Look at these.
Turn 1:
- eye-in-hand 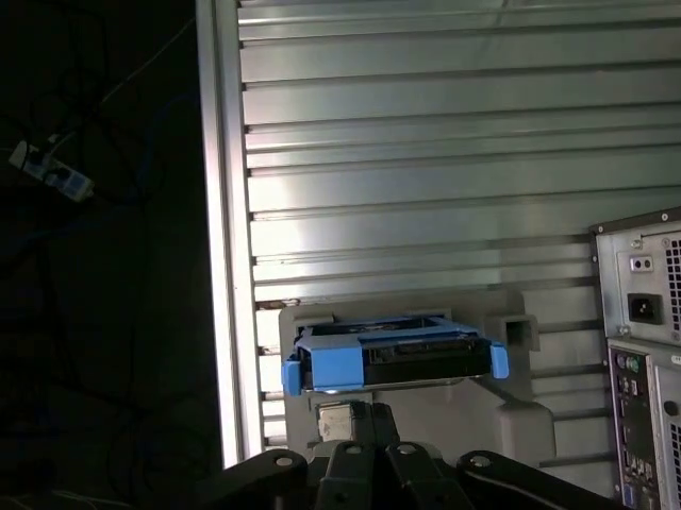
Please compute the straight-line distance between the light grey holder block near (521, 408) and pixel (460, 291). About 16 centimeters apart.
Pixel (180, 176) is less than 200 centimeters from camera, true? yep
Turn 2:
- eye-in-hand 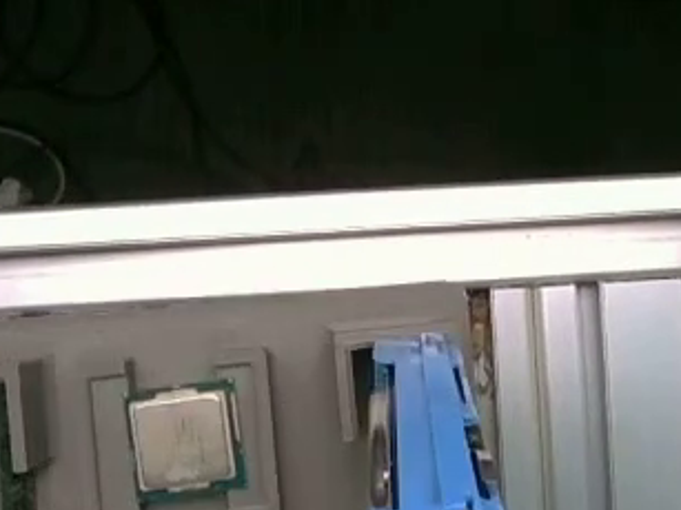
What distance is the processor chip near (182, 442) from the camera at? The processor chip near (182, 442) sits about 30 centimeters away.
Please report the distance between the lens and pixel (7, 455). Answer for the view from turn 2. Close to 29 centimeters.
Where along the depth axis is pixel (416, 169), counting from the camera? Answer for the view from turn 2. Roughly 116 centimeters from the viewpoint.
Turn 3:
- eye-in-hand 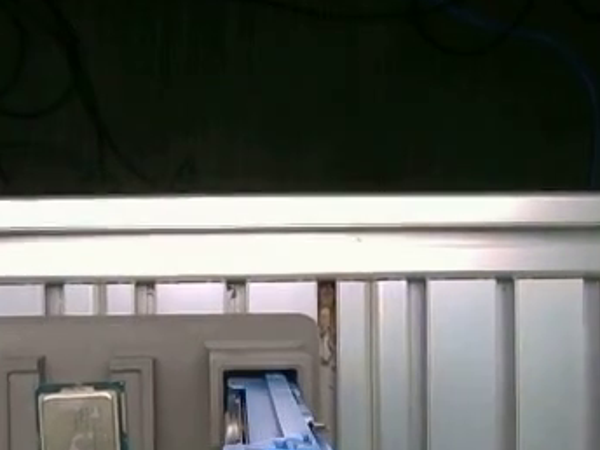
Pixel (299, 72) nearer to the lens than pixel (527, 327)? nope
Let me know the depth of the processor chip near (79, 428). It's about 27 centimeters away.
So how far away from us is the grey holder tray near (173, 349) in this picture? Looks like 29 centimeters.
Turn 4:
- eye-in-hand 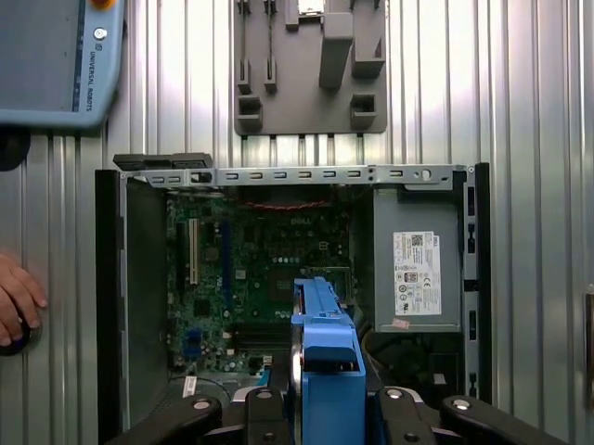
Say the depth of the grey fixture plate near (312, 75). Depth: 50 centimeters.
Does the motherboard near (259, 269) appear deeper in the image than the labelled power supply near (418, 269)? yep
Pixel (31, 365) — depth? Maybe 52 centimeters.
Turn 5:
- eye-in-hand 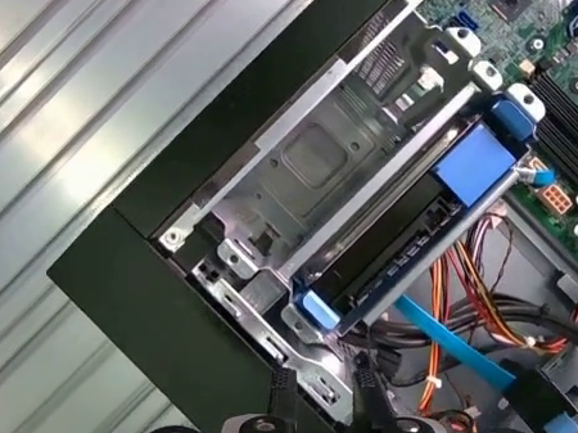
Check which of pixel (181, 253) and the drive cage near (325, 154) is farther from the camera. The drive cage near (325, 154) is further away.
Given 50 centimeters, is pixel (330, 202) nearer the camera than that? yep
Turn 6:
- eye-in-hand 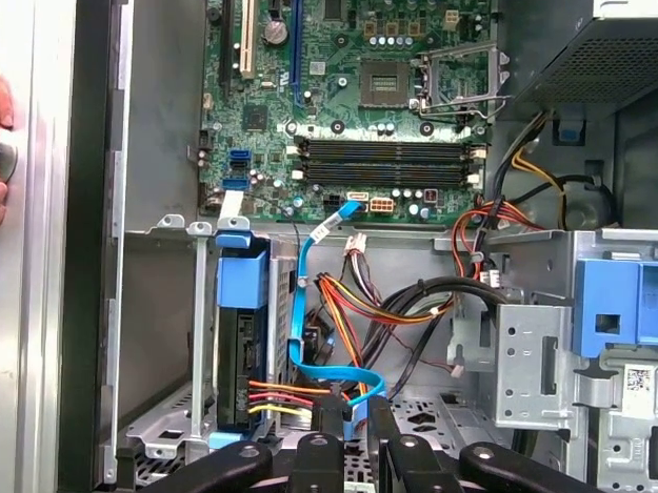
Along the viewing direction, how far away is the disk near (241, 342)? It's 22 centimeters away.
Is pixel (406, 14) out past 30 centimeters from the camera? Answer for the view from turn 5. nope
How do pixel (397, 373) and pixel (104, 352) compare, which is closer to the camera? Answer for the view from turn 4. Going with pixel (104, 352).
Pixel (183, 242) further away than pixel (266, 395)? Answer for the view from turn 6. yep
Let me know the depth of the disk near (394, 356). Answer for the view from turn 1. It's roughly 22 centimeters from the lens.
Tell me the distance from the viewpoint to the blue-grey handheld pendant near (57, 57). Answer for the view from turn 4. Looks like 49 centimeters.
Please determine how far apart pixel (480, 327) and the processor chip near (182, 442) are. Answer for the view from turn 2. ~11 centimeters
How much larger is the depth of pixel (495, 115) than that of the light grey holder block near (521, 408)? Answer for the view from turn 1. Pixel (495, 115) is farther by 15 centimeters.
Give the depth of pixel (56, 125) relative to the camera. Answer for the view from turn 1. Pixel (56, 125) sits about 119 centimeters away.
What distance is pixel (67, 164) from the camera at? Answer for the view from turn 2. It's roughly 116 centimeters from the lens.
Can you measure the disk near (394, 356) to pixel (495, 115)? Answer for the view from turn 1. Estimated: 28 centimeters.
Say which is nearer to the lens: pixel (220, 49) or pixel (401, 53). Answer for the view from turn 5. Should be pixel (401, 53).
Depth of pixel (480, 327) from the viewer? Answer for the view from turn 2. Its depth is about 32 centimeters.
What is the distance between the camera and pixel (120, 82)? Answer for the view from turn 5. Roughly 35 centimeters from the viewpoint.
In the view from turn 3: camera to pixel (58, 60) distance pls Maybe 112 centimeters.
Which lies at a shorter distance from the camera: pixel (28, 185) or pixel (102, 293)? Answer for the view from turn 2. Should be pixel (102, 293).
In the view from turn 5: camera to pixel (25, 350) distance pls About 37 centimeters from the camera.
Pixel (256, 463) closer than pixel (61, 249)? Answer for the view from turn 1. yep
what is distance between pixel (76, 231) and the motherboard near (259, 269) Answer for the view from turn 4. Best guess: 27 centimeters.
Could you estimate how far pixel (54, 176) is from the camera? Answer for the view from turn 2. It's roughly 116 centimeters from the lens.
